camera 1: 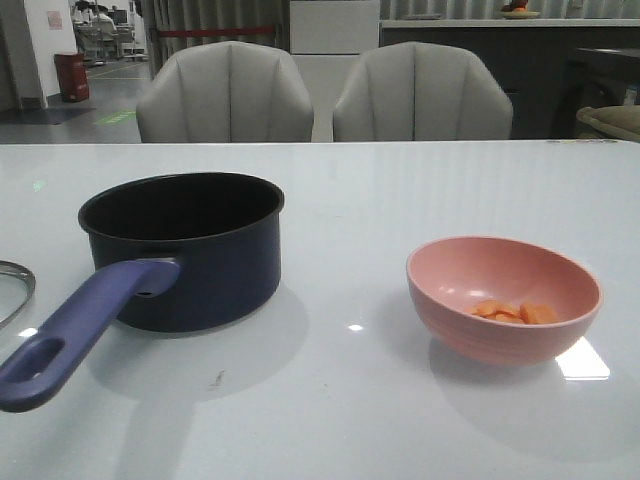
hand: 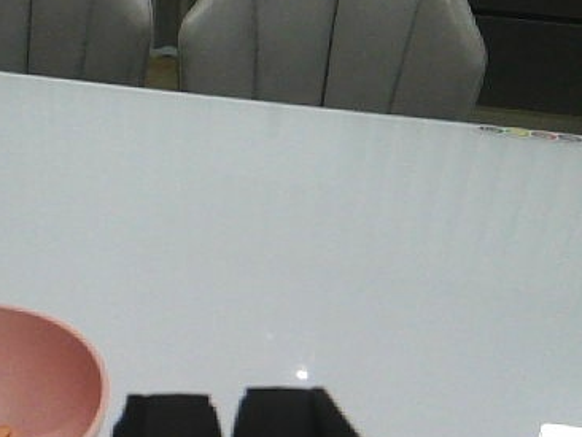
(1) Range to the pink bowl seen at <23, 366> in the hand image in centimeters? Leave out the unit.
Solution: 36.8
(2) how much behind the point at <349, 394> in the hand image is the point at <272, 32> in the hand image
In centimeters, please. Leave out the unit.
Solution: 85.1
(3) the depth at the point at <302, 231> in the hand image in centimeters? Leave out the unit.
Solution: 60.8
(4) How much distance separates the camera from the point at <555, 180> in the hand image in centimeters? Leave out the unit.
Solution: 76.9
